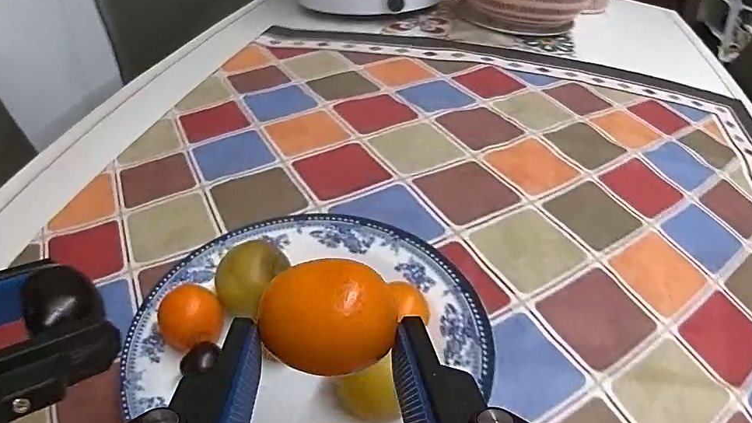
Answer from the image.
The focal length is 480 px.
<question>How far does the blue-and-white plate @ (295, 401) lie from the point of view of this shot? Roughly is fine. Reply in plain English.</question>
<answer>The distance between the lens and the blue-and-white plate @ (295, 401) is 10 inches.</answer>
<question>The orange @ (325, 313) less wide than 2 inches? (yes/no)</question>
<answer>yes</answer>
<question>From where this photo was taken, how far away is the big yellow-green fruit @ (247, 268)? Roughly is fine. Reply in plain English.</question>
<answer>Relative to the camera, the big yellow-green fruit @ (247, 268) sits at a depth of 11 inches.</answer>
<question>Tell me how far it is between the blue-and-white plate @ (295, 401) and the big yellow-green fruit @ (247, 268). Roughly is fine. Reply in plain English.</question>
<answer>The blue-and-white plate @ (295, 401) and the big yellow-green fruit @ (247, 268) are 3 inches apart.</answer>
